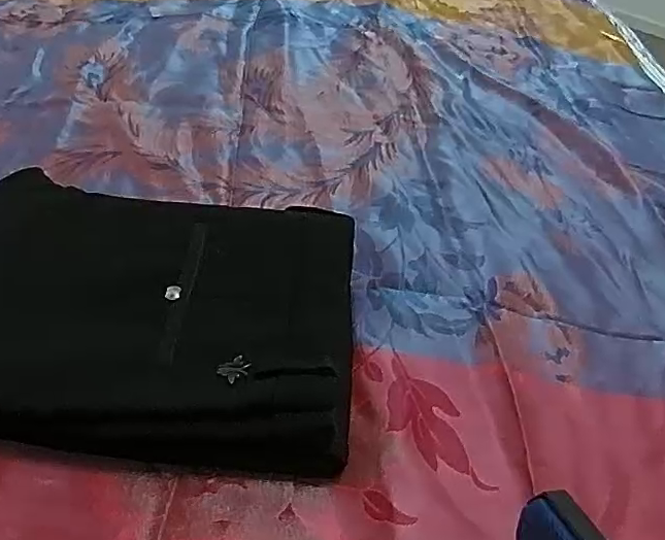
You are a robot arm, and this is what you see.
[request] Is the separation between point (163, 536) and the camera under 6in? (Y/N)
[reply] N
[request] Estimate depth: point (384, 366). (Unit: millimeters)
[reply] 428mm
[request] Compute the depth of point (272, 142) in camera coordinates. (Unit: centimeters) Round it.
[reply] 62cm
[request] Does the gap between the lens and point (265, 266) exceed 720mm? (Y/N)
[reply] N
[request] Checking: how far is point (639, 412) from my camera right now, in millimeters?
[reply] 423mm
